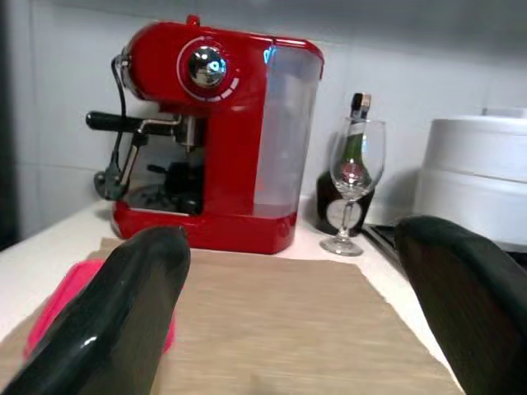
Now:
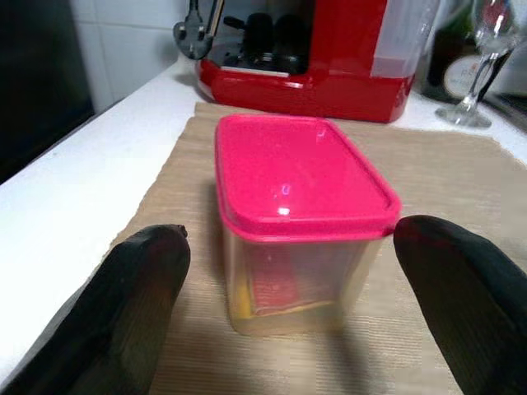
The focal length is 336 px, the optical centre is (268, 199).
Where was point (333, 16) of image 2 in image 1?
[219, 173]
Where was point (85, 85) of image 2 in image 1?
[13, 216]
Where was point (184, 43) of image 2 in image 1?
[103, 187]
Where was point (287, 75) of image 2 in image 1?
[186, 215]
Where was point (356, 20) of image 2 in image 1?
[236, 176]
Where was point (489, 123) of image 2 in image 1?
[361, 251]
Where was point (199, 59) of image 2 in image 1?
[115, 200]
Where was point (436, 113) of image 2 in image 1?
[320, 243]
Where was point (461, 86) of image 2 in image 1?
[337, 221]
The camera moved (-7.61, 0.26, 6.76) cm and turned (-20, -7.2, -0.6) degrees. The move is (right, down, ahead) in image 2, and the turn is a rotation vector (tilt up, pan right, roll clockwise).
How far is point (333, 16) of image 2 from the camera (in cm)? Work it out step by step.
Match in image 1: (219, 173)
Lens distortion: small
Corrected for the turn = (219, 173) rotated by (20, 7.2, 0.6) degrees = (260, 47)
Disparity in x = 260 − 333 = -73 px
Pixels from centre = 260 − 268 = -8 px
Depth = (focal length × move right − pixels from centre × move ahead) ÷ disparity = (336 × (-7.61) − (-8) × 6.76) ÷ (-73) = (-2556.96 − (-54.08)) ÷ (-73) = -2502.88 ÷ (-73) = 34.3 cm
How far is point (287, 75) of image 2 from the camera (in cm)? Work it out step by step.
Match in image 1: (186, 215)
Lens distortion: small
Corrected for the turn = (186, 215) rotated by (20, 7.2, 0.6) degrees = (228, 95)
Disparity in x = 228 − 287 = -59 px
Pixels from centre = 228 − 268 = -40 px
Depth = (focal length × move right − pixels from centre × move ahead) ÷ disparity = (336 × (-7.61) − (-40) × 6.76) ÷ (-59) = (-2556.96 − (-270.4)) ÷ (-59) = -2286.56 ÷ (-59) = 38.8 cm
